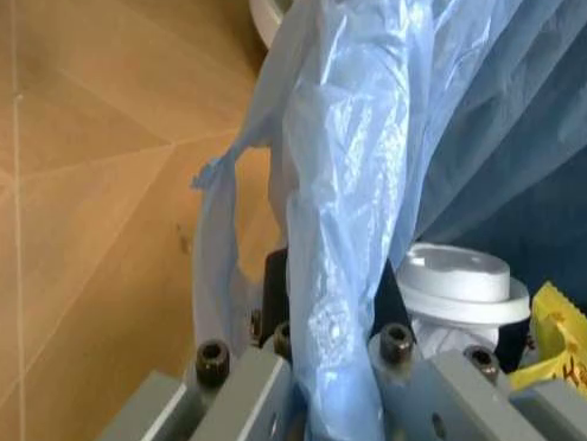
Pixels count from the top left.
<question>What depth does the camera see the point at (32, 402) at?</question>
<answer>around 39.4 centimetres</answer>
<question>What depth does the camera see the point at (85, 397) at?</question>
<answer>around 40.4 centimetres</answer>
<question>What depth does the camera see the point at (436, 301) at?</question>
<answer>around 21.1 centimetres</answer>
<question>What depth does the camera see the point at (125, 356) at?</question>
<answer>around 42.8 centimetres</answer>
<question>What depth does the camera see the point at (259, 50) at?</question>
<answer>around 65.5 centimetres</answer>
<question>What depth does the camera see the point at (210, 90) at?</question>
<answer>around 60.5 centimetres</answer>
